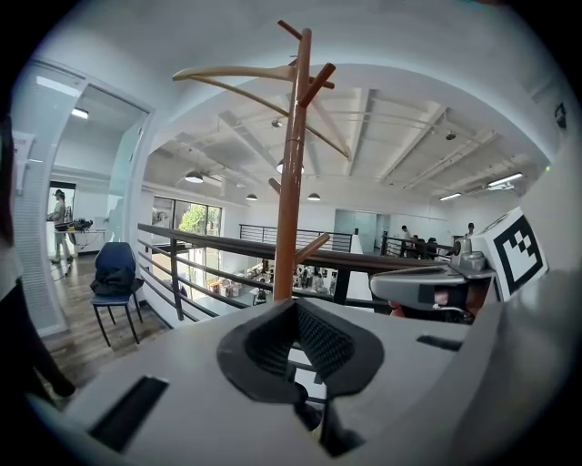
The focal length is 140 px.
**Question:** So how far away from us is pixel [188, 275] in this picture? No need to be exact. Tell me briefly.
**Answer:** It's roughly 4.7 metres from the lens.

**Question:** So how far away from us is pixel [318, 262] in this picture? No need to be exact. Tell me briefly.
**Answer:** It's roughly 0.6 metres from the lens.

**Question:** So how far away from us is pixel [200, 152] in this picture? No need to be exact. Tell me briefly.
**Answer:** It's roughly 3.5 metres from the lens.

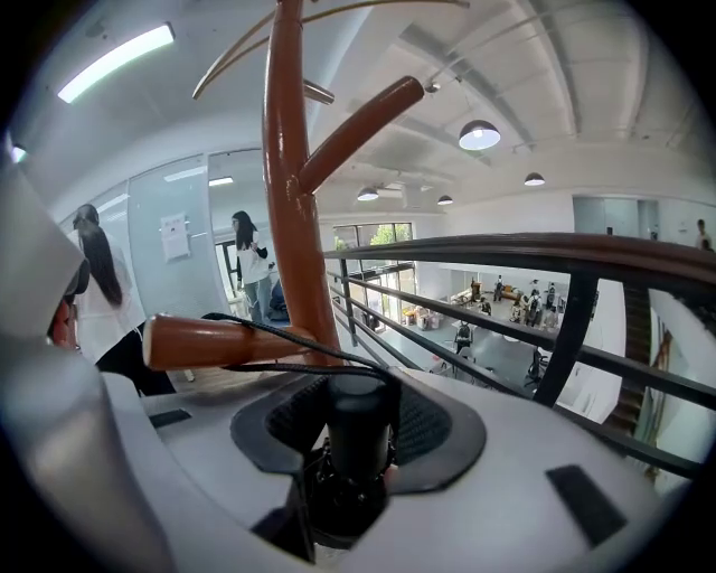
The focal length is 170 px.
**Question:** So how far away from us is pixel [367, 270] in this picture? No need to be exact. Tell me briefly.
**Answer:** It's roughly 6.2 metres from the lens.

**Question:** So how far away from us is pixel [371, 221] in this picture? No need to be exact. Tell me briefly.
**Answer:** It's roughly 5.5 metres from the lens.

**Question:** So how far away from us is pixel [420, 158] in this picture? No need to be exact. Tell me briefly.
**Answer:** It's roughly 3.8 metres from the lens.

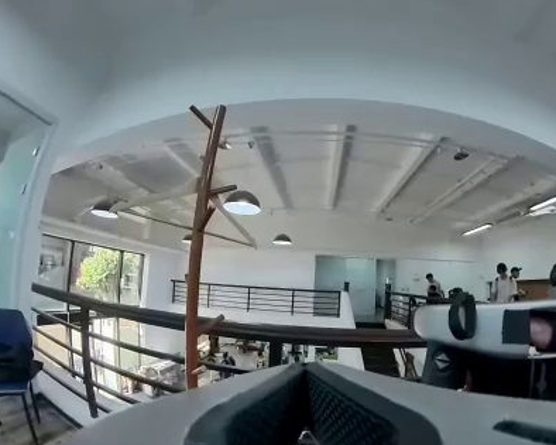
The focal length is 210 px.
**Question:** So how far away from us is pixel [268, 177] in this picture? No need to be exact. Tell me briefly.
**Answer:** It's roughly 5.0 metres from the lens.

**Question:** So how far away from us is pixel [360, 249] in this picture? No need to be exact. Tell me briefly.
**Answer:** It's roughly 6.1 metres from the lens.

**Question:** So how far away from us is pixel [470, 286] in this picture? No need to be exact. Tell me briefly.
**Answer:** It's roughly 5.3 metres from the lens.

